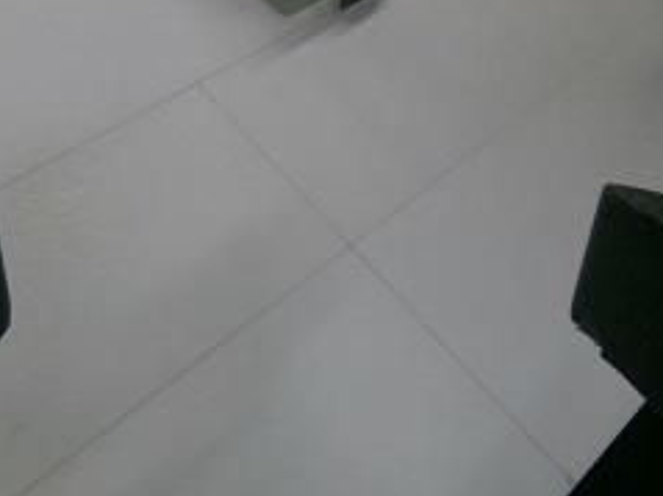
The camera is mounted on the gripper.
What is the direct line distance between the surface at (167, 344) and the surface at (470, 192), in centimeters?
About 13.4 cm, straight-line.
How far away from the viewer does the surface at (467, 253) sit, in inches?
I'd say 9.3 in.
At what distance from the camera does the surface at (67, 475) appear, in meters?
0.166 m from the camera.
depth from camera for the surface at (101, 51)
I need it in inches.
Maybe 9.4 in.
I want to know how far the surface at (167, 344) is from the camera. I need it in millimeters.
Looks like 191 mm.
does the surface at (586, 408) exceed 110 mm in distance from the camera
yep
